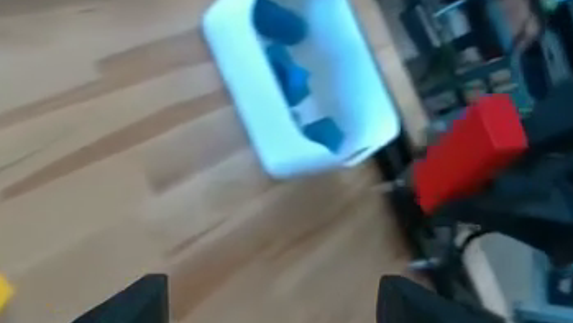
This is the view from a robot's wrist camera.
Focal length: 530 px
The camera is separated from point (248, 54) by 485mm.
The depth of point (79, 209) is 358mm.
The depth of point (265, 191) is 511mm.
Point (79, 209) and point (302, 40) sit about 333mm from each other.
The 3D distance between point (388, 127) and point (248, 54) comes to 165mm.
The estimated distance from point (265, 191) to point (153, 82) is 147mm.
